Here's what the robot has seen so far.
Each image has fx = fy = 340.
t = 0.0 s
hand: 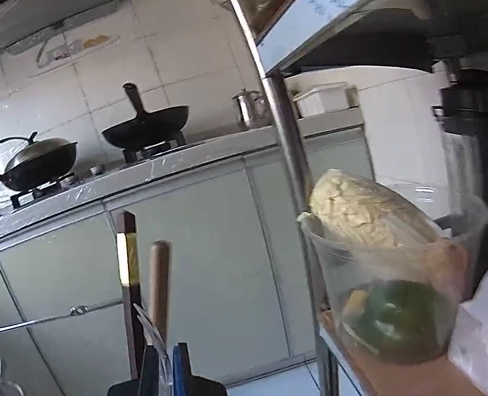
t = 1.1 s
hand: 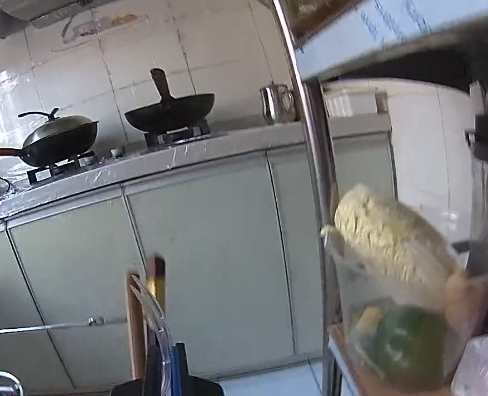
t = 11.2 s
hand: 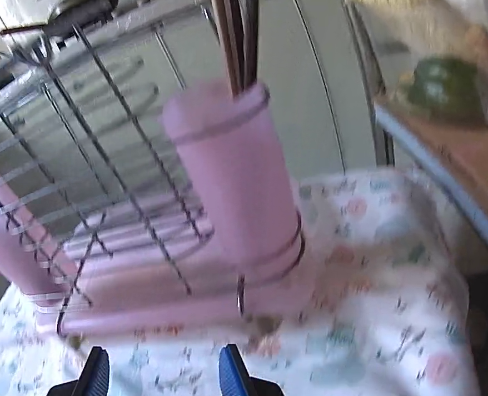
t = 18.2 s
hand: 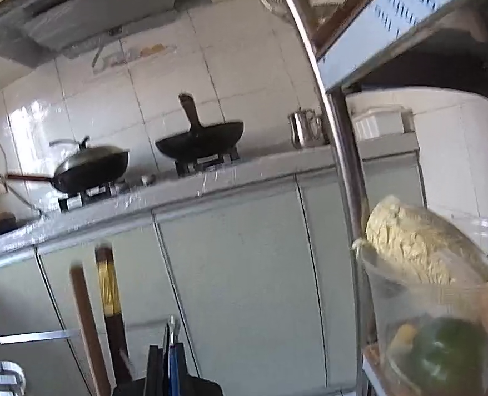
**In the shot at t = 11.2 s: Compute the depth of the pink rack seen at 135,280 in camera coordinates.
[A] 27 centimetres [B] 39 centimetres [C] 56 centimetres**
[A]

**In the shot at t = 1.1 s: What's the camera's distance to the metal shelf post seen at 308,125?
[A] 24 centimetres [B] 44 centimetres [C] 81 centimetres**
[B]

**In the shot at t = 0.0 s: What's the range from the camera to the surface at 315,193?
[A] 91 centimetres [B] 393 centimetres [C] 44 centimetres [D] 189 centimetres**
[C]

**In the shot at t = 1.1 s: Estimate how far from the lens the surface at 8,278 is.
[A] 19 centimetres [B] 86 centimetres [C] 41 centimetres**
[B]

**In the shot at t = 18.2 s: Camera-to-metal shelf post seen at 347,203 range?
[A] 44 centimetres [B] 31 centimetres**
[A]

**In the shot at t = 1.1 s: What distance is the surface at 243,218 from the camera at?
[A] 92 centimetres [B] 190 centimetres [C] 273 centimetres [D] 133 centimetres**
[A]

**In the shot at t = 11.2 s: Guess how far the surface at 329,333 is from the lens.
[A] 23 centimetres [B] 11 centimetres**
[A]

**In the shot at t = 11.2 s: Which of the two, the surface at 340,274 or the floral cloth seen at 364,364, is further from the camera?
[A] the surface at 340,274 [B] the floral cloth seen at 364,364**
[A]

